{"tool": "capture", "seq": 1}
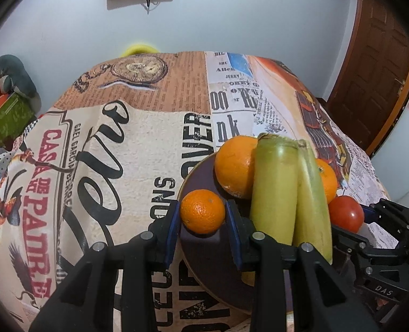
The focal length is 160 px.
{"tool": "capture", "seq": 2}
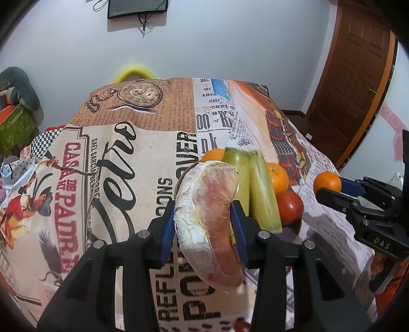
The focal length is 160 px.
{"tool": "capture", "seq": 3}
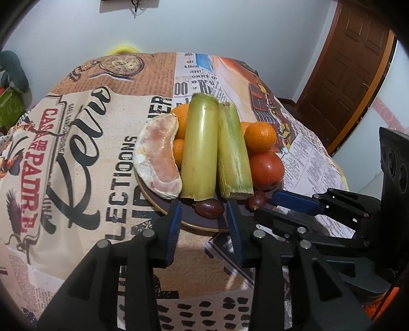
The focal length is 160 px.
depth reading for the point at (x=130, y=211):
0.144 m
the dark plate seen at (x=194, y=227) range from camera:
0.127 m
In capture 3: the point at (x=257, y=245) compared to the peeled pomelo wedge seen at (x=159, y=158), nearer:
the point at (x=257, y=245)
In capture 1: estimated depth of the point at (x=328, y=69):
1.261 m
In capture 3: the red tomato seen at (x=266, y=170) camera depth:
0.163 m
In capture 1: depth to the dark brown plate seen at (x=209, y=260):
0.111 m
